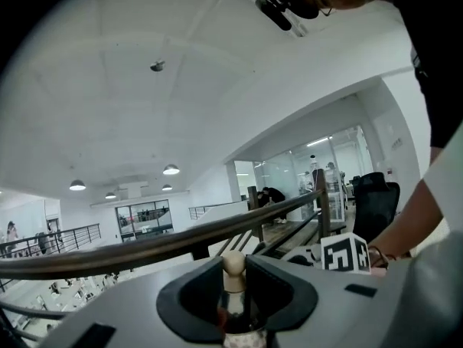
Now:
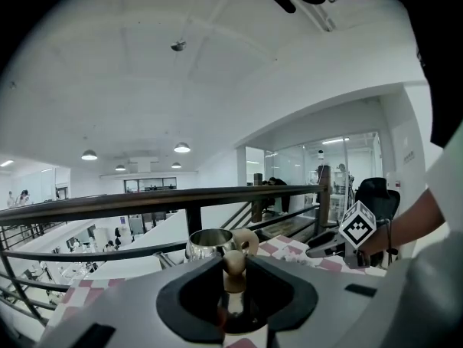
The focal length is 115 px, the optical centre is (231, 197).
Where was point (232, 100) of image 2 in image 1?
[215, 117]
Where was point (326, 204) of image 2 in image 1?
[326, 206]
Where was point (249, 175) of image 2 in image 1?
[242, 187]
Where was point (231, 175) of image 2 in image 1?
[223, 190]
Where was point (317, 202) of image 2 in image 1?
[318, 208]
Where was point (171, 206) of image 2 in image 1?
[172, 254]
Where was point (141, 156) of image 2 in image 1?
[130, 182]
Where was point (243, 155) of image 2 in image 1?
[233, 169]
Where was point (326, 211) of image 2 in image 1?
[327, 213]
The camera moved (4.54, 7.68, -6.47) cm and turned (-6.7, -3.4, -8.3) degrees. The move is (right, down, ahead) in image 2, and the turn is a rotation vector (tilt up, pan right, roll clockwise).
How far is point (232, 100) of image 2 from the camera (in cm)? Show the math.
Same point in image 1: (215, 117)
Lens distortion: too large to triangulate
Depth by eye ~ 253.7 cm
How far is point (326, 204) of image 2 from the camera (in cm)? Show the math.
Same point in image 1: (326, 206)
Lens distortion: too large to triangulate
Depth by eye ~ 126.2 cm
